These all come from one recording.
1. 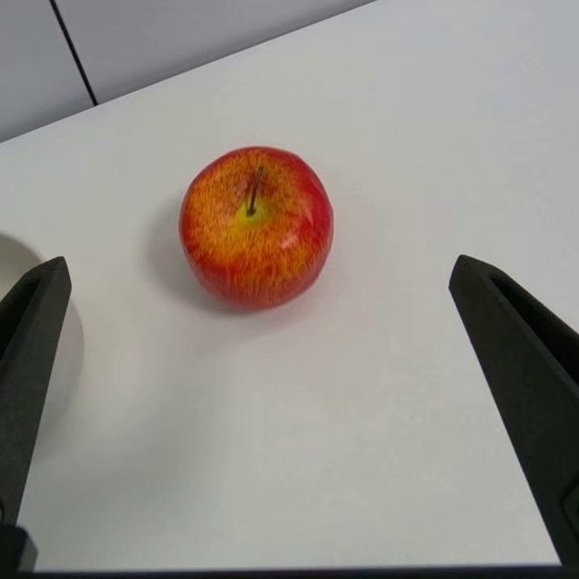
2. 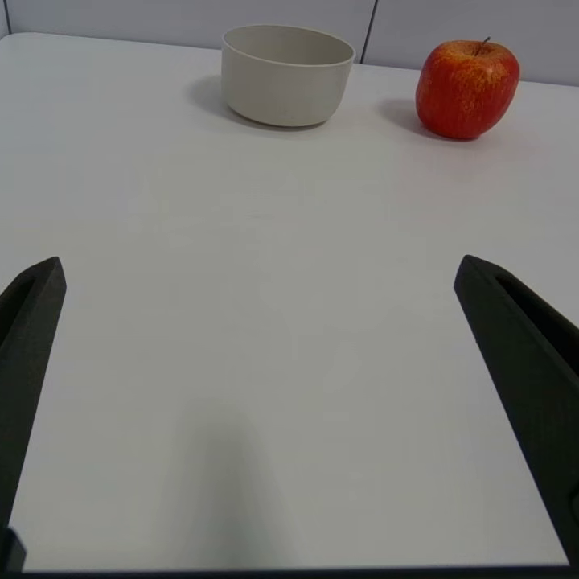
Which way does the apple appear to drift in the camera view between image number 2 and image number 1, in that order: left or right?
left

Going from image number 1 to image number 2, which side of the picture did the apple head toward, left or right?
right

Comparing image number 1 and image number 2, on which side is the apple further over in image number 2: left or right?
right

